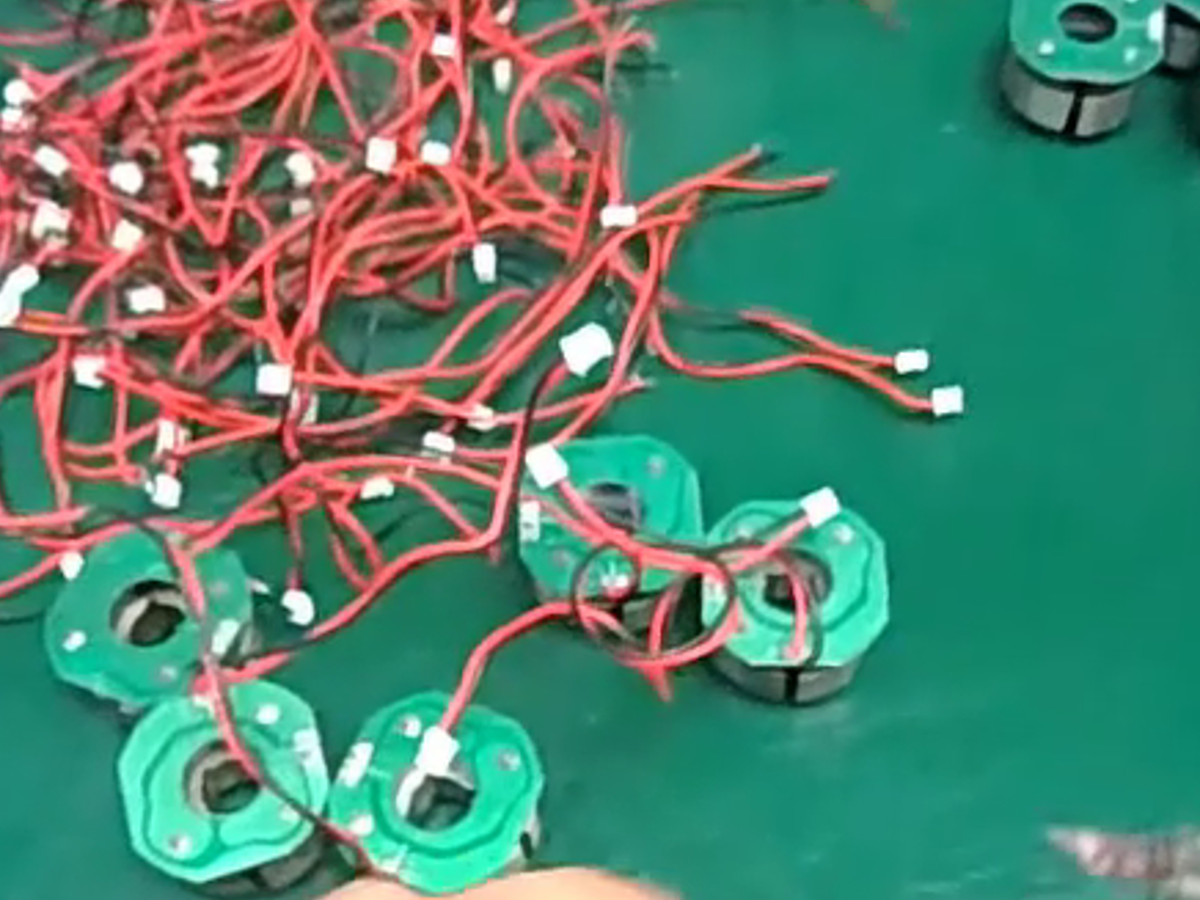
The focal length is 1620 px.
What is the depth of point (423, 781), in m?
0.248
